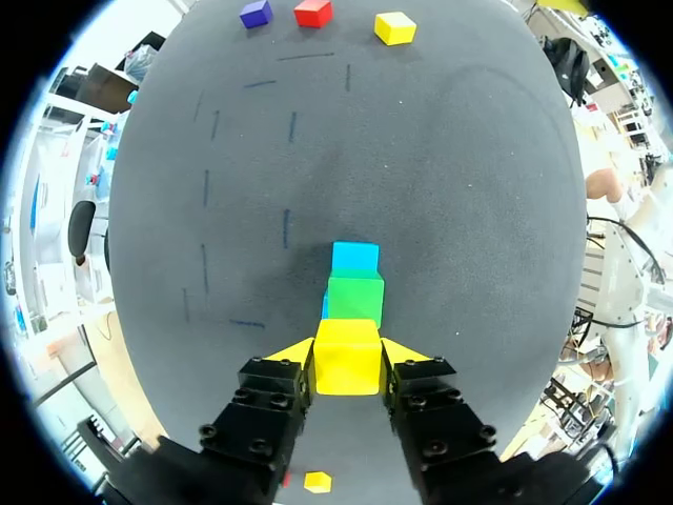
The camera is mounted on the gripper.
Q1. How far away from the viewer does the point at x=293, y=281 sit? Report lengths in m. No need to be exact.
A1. 0.18 metres

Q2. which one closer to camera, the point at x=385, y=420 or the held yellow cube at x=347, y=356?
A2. the held yellow cube at x=347, y=356

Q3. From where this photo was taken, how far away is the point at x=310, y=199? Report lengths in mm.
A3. 170 millimetres

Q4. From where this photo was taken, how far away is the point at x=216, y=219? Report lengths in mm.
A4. 173 millimetres

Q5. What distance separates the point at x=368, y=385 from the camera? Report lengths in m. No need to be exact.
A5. 0.10 metres

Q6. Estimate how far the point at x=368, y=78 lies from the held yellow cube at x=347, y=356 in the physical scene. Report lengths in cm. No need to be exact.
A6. 22 centimetres

